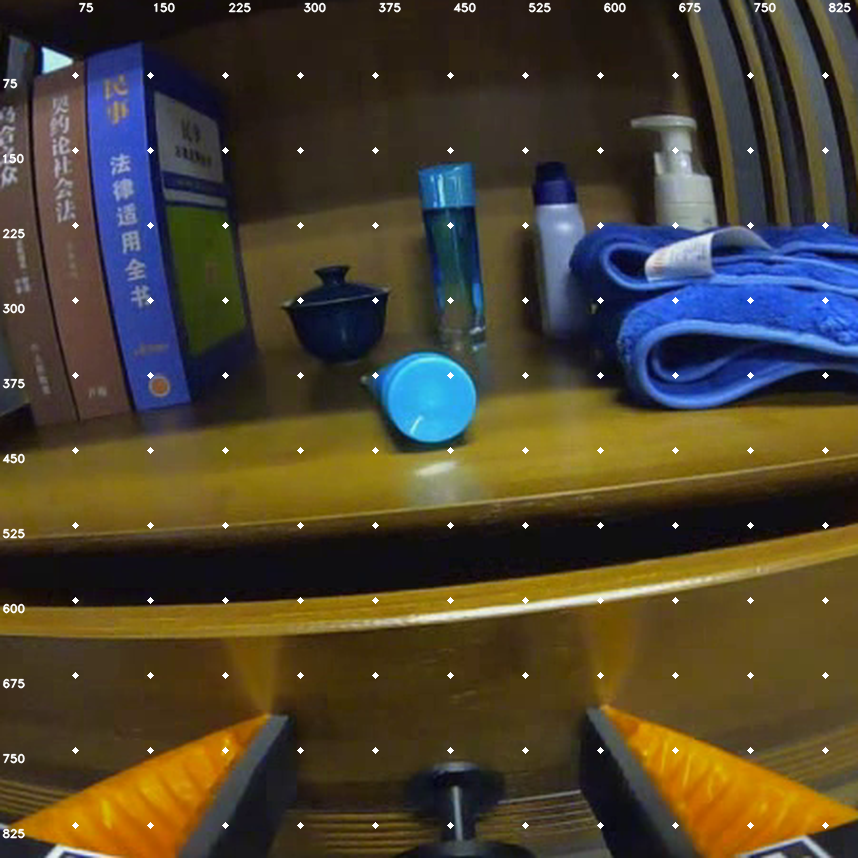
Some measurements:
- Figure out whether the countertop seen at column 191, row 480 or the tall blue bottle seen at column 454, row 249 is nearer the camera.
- The countertop.
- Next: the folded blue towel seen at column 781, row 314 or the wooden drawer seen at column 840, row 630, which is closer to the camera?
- The wooden drawer.
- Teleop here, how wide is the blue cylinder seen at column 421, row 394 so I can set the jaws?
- 1.3 inches.
